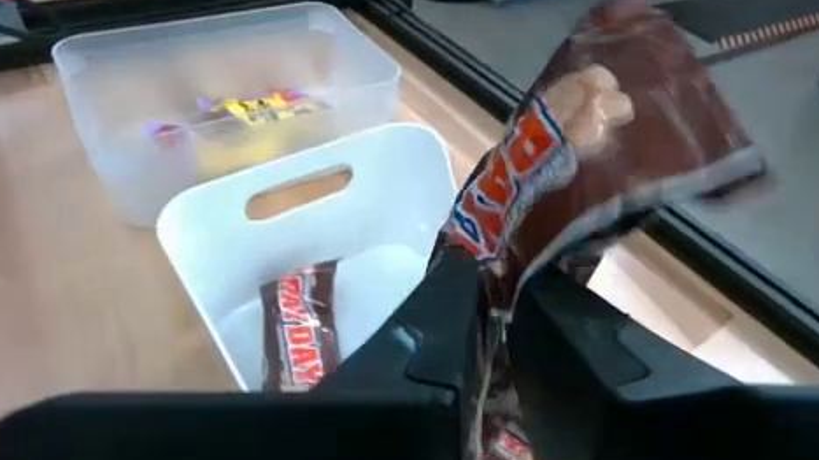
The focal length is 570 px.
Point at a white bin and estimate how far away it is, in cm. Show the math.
Location: (139, 71)
Edges: (84, 143), (352, 25)
Span in the image = sqrt((352 - 84)^2 + (143 - 25)^2) = 293 px
Real span ≈ 19.3 cm
Distance from the camera = focal length * real span / span in the image = 570 * 19.3 / 293 = 37.5 cm
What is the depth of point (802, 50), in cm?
282.3
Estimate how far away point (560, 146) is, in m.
0.090
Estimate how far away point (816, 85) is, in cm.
253.3
